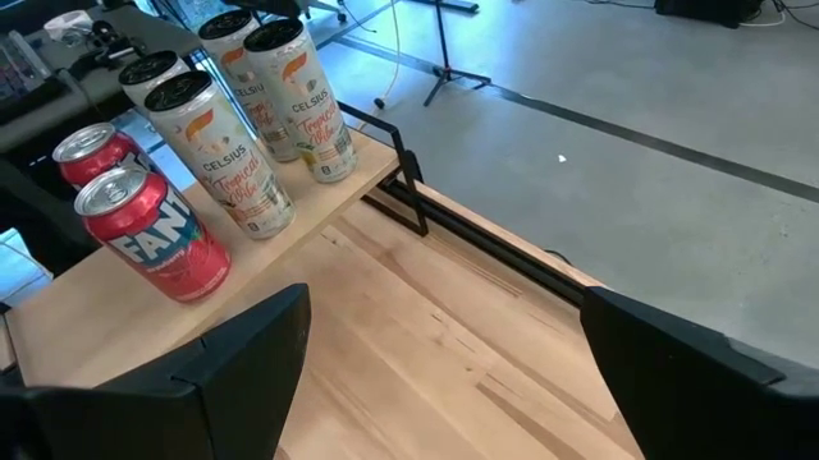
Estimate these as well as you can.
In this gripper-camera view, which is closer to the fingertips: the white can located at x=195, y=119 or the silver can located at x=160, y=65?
white can
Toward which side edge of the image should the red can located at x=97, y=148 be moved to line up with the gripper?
right
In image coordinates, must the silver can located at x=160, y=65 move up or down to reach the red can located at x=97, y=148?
down
